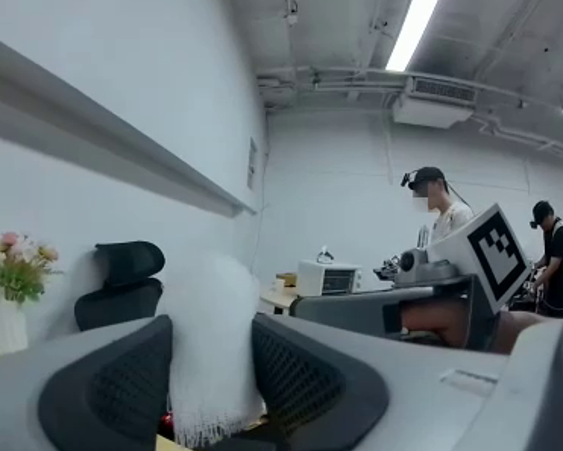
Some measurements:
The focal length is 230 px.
1. Estimate depth: the spot at pixel (59, 186). In metres, please.
approx. 0.49 meters
2. Check which of the spot at pixel (220, 116) and the spot at pixel (296, 264) is farther from the camera.
the spot at pixel (296, 264)
3. Is the spot at pixel (240, 189) at less than 5 meters from the camera? Answer yes or no.
yes
4. Estimate the camera's range to the spot at pixel (384, 167). In metres, please.
approx. 3.43 meters
